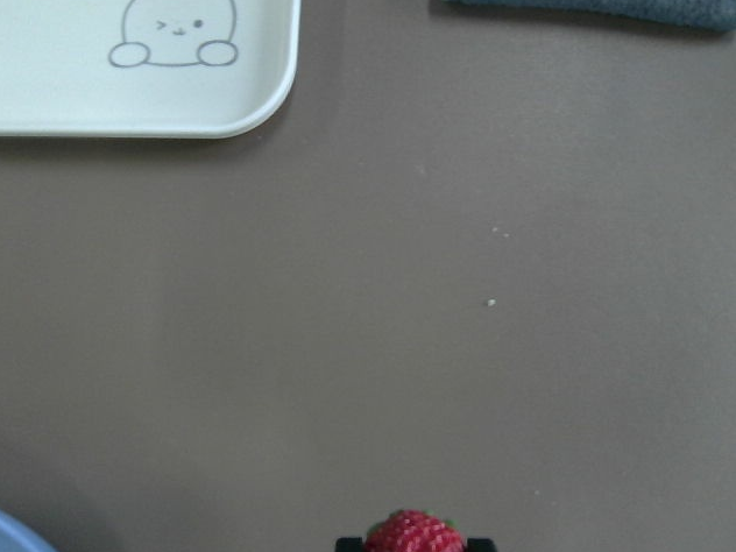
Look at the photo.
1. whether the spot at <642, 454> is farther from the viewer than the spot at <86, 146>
nope
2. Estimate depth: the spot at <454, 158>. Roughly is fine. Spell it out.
twenty-three centimetres
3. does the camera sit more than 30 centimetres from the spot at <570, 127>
nope
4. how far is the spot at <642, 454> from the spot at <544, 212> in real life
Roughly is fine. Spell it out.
ten centimetres
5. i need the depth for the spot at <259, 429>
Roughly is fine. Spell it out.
twenty-two centimetres
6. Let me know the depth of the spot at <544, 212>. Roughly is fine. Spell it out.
twenty-two centimetres
